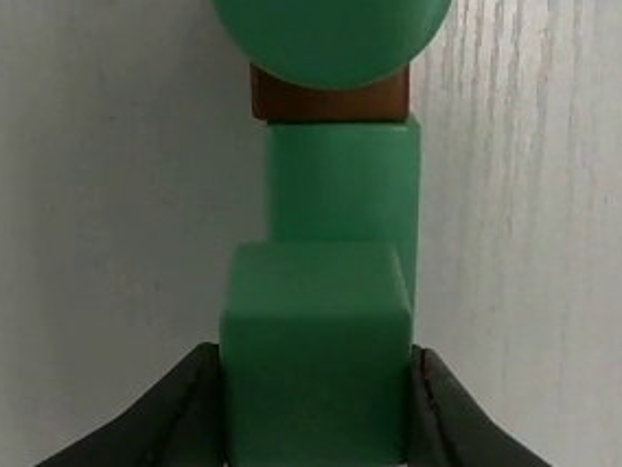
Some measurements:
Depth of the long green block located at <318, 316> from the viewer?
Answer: About 131 mm.
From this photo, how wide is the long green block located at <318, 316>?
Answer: About 29 mm.
